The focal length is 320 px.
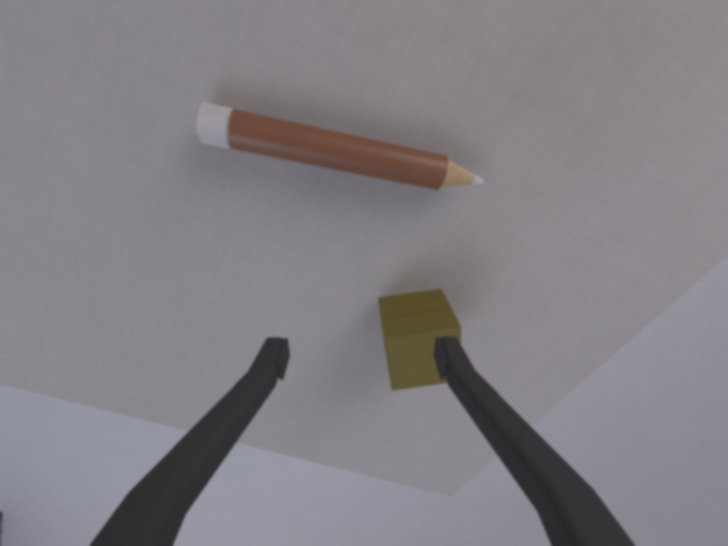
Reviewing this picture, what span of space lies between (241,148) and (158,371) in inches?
6.85

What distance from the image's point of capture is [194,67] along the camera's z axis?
0.468 feet

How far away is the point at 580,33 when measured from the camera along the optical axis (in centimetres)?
14.5

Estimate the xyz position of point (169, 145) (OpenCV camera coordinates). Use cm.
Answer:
(-9.5, -6.2, 15.7)

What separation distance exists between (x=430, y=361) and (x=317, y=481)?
167.4 centimetres

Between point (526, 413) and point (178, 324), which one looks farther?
point (526, 413)

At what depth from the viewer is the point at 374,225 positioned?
0.183 meters

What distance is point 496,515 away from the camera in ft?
5.903

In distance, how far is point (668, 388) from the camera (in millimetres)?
1360

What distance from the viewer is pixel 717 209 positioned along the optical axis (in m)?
0.191

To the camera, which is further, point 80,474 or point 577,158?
point 80,474

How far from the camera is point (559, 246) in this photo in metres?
0.197

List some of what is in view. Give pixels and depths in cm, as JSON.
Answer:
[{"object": "marker", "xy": [327, 148], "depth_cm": 14.6}, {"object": "cube", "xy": [415, 336], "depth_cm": 17.1}]

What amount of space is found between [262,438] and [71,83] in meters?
0.260

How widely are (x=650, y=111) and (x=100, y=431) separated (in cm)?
178.8

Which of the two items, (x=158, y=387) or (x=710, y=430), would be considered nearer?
(x=158, y=387)

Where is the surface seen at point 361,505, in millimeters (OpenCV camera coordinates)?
(-11, 1208, 1664)

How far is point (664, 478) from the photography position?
1.713 metres
